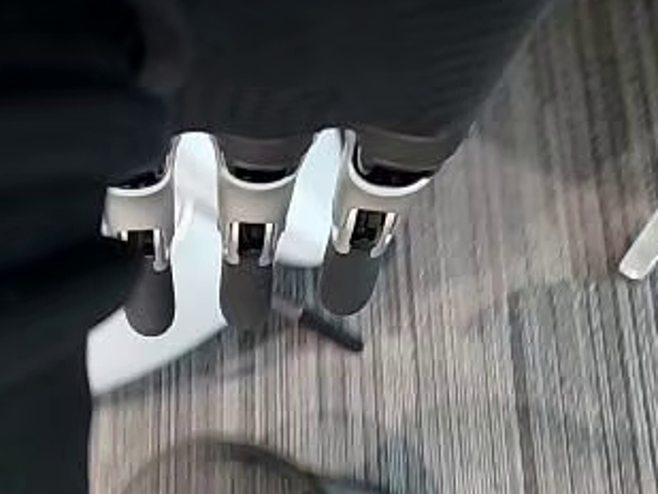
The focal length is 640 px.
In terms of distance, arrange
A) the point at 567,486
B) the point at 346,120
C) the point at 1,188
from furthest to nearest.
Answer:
1. the point at 567,486
2. the point at 346,120
3. the point at 1,188

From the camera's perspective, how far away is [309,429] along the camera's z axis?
0.661m

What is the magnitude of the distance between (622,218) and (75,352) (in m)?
0.596

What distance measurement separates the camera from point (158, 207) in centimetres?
12.5

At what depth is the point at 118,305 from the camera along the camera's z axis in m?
0.062

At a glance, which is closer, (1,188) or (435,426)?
(1,188)

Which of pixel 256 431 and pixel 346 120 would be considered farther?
pixel 256 431

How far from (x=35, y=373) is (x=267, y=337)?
2.192ft

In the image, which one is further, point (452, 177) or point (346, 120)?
point (452, 177)

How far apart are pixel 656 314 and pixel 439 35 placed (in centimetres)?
55.5

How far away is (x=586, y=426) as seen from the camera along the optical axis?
0.558m

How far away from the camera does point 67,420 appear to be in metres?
0.060

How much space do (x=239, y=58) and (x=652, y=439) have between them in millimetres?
564

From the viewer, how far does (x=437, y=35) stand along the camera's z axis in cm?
7.1

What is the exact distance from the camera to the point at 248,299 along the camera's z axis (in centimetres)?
16.1

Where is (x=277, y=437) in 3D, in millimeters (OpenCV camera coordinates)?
(-53, 205, 673)

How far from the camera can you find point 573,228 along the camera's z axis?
608mm

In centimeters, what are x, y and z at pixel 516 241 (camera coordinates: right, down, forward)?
(16.5, -0.1, 62.6)

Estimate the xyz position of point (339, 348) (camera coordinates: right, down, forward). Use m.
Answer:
(0.011, 0.106, 0.674)

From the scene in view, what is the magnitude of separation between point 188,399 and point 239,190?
657mm

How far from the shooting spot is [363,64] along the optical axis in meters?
0.072

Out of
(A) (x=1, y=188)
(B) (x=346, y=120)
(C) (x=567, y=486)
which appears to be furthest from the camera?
(C) (x=567, y=486)

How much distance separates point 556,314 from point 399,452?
18.6 cm
